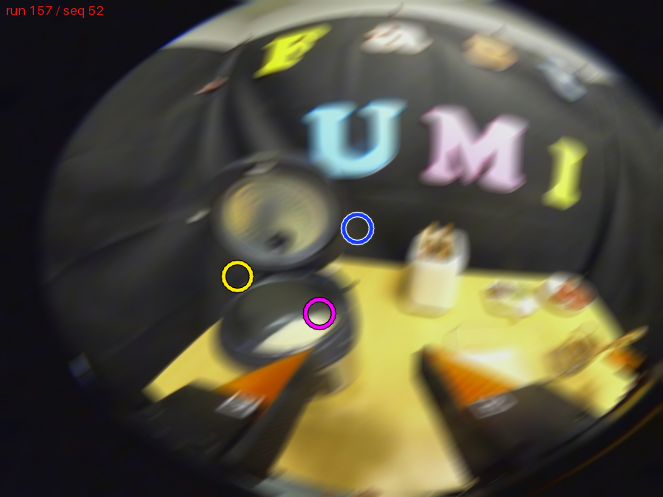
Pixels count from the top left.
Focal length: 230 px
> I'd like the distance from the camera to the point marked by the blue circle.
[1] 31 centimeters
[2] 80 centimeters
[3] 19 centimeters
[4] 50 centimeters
2
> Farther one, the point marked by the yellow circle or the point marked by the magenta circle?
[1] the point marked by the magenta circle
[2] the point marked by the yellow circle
2
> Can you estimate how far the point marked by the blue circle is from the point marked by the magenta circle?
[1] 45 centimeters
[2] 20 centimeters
1
